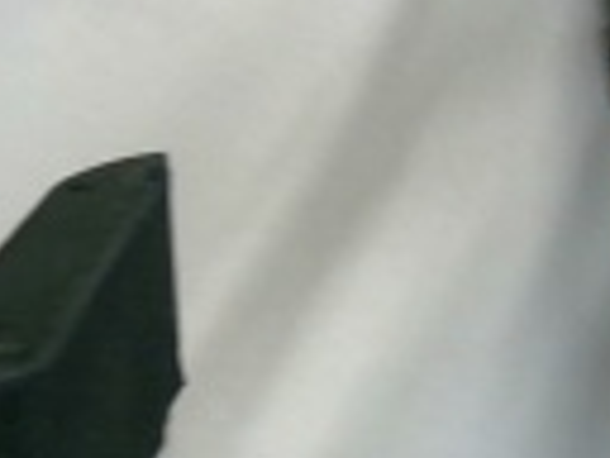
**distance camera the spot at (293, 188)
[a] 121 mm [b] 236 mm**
[b]

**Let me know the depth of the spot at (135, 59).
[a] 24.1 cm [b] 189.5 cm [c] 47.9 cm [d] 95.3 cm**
[a]

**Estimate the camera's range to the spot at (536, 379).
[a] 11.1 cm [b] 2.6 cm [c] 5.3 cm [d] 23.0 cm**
[d]

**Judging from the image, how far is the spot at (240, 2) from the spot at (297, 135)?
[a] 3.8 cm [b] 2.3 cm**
[a]

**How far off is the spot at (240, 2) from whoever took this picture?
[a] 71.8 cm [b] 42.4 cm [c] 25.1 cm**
[c]

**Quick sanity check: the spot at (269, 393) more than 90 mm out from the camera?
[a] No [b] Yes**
[b]

